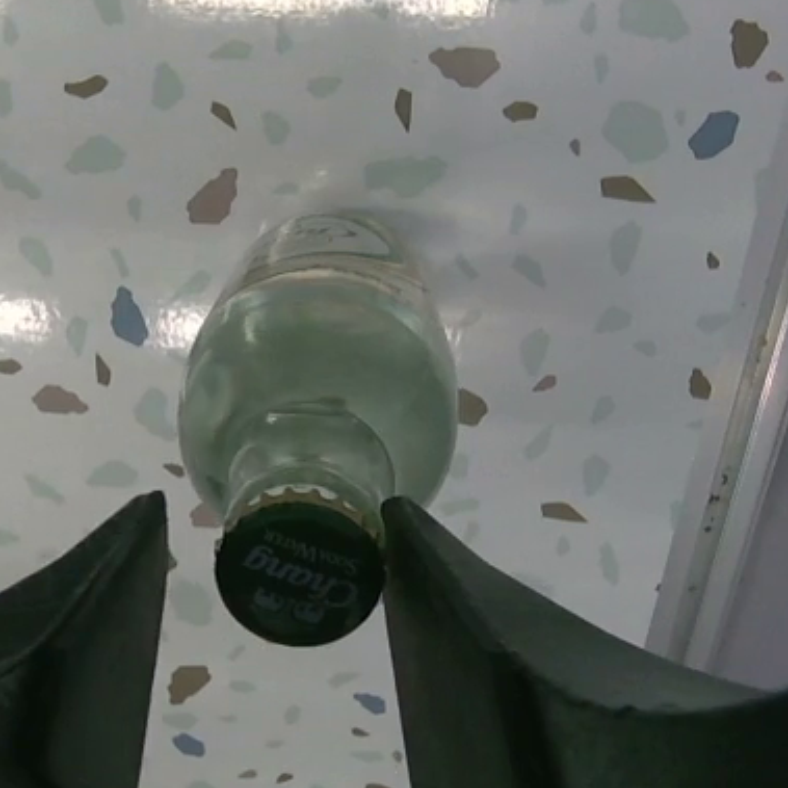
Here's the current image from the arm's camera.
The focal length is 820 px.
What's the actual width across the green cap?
26mm
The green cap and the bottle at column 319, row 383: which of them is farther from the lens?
The bottle
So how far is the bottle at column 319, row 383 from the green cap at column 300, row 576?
44mm
